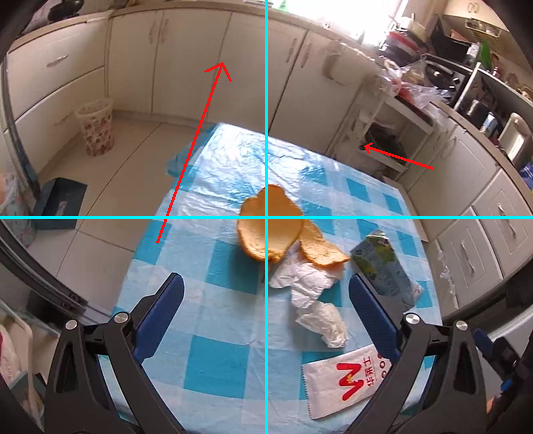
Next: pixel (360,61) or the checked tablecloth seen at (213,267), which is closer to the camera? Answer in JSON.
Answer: {"answer": "checked tablecloth seen at (213,267)"}
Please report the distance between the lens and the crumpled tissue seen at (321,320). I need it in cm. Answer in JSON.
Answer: {"answer_cm": 18.8}
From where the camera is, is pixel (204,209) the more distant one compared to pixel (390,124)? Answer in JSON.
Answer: {"answer": false}
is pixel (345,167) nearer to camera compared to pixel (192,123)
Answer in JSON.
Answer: {"answer": true}
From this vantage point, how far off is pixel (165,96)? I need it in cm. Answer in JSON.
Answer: {"answer_cm": 93.5}
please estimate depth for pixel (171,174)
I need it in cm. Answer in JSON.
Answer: {"answer_cm": 56.3}
